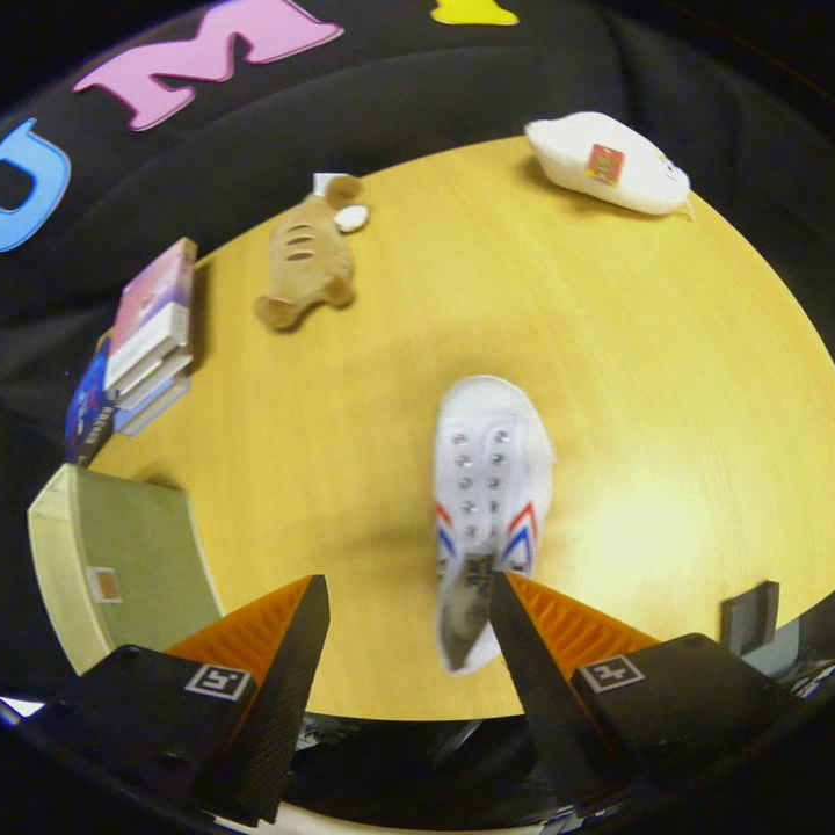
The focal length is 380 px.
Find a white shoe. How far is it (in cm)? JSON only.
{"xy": [492, 465], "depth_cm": 24.7}
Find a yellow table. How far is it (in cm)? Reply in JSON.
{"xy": [677, 383], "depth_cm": 25.6}
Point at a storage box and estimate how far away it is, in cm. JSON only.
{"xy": [132, 561], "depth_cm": 28.8}
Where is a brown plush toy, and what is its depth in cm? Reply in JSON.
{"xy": [309, 256], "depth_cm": 37.9}
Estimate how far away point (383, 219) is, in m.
0.434
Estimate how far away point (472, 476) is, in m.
0.249
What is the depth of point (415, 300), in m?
0.372
